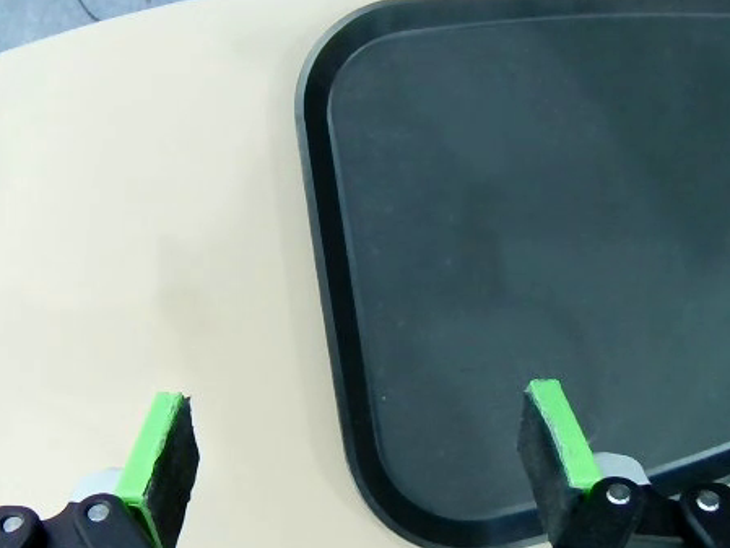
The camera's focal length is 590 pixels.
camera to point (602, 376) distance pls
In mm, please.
260
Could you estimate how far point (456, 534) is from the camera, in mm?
246
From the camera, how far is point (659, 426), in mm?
257
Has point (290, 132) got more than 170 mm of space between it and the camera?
yes
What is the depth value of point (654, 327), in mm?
262
